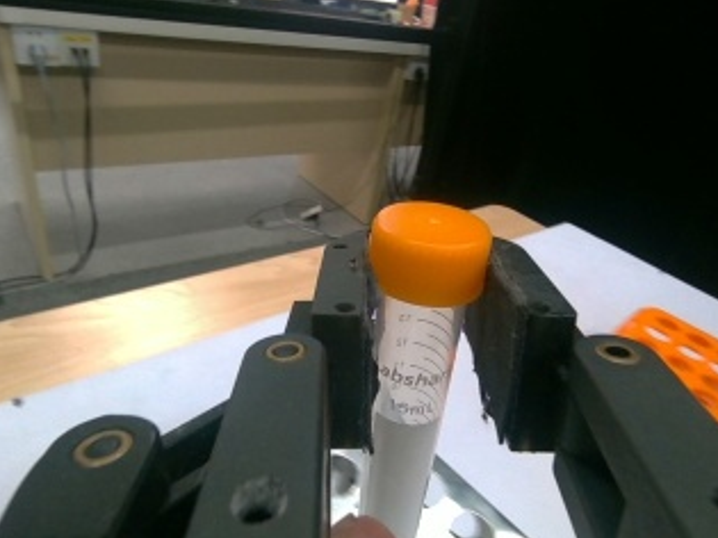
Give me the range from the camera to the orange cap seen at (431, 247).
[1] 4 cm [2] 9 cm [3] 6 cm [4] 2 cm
2
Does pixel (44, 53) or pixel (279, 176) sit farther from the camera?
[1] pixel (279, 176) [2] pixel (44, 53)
1
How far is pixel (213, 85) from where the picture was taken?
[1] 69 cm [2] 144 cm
2
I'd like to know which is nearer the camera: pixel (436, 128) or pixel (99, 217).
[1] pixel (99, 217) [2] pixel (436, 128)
2
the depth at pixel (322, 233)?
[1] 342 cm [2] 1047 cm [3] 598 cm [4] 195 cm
4
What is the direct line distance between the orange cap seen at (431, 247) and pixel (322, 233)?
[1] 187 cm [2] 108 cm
1
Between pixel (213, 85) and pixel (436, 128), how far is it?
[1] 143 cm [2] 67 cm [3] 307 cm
2
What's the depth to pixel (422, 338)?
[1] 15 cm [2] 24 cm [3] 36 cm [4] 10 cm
4
